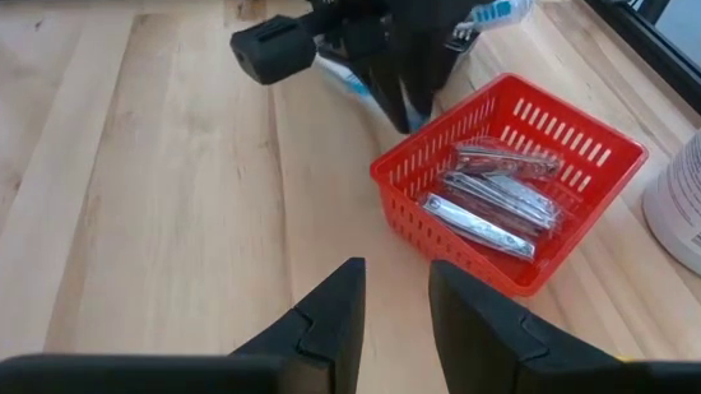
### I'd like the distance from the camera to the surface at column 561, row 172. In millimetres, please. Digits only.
300

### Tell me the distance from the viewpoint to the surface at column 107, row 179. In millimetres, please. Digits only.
305

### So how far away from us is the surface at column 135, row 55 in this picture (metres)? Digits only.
0.399

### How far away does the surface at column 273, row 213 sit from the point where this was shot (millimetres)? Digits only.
289

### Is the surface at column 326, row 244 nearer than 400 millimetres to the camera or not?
yes

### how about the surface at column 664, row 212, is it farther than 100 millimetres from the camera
yes

